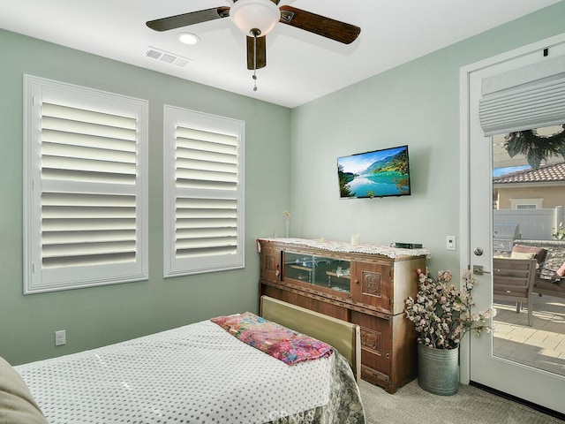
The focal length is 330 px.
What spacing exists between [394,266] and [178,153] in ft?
7.84

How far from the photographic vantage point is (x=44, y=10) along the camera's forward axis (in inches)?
92.6

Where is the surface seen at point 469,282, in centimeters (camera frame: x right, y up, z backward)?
(149, -56, -261)

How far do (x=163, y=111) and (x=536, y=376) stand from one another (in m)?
3.88

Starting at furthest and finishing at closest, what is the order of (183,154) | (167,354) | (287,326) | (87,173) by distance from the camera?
(183,154), (87,173), (287,326), (167,354)

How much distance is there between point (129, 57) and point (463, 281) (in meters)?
3.56

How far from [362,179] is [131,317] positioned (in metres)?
2.63

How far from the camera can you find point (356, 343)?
6.60ft

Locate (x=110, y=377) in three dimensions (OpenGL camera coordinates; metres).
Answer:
(-0.85, -0.82, -1.62)

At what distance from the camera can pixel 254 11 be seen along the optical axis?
157 cm

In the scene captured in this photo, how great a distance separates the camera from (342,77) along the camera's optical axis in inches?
135

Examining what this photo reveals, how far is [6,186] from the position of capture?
2611mm

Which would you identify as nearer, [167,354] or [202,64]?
[167,354]

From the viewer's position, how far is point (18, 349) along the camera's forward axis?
266 cm

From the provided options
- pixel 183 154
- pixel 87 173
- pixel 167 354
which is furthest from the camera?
pixel 183 154

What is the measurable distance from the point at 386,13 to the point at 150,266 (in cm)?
299

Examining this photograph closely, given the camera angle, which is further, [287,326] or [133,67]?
[133,67]

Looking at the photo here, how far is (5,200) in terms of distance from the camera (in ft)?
8.57

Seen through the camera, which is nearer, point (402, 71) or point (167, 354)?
point (167, 354)

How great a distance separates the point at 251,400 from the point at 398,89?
115 inches

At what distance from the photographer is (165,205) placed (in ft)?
11.0

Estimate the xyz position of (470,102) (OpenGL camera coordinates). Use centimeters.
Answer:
(154, 90, -270)

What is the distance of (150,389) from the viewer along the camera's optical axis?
4.97ft
